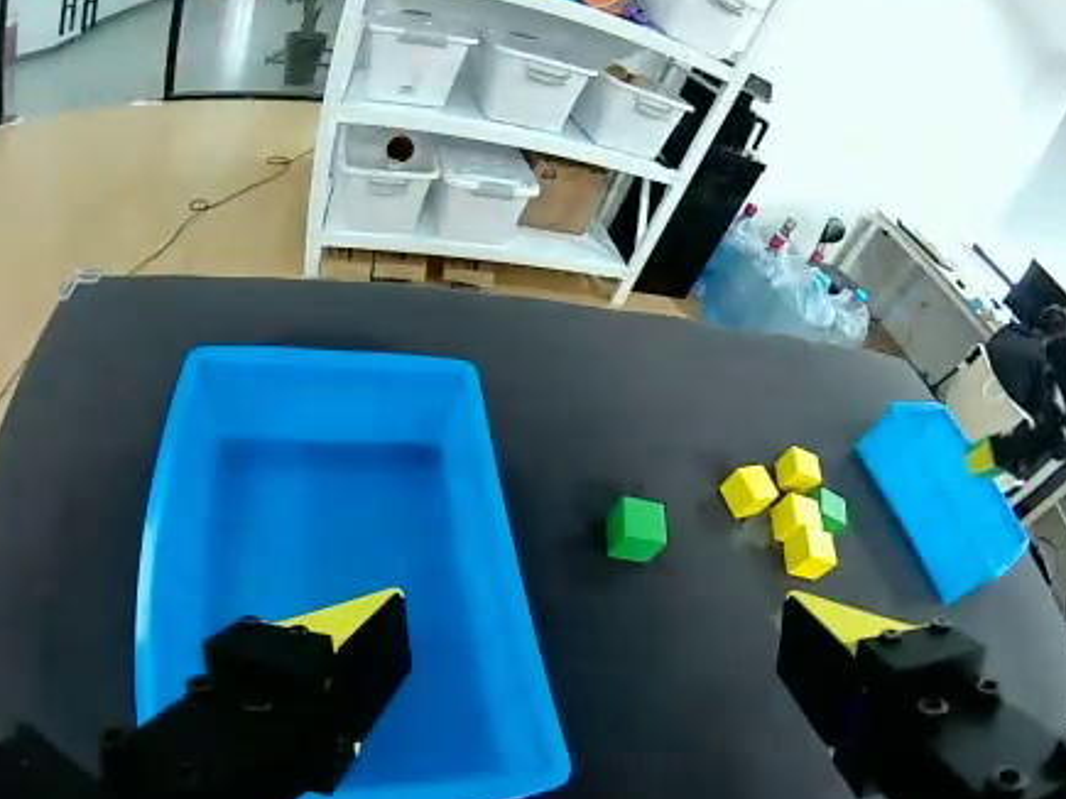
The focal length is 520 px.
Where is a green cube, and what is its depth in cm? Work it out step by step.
Location: (635, 523)
Opposite edges: (637, 498), (637, 562)
Size in the image = 562 - 498 = 64 px
Actual size ~ 4.2 cm
Depth = focal length * actual size / size in the image = 520 * 4.2 / 64 = 34.1 cm
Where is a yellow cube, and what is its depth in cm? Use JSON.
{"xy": [746, 491], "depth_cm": 38.7}
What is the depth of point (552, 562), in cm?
30.6
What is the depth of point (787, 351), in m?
0.631
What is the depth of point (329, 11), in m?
1.665
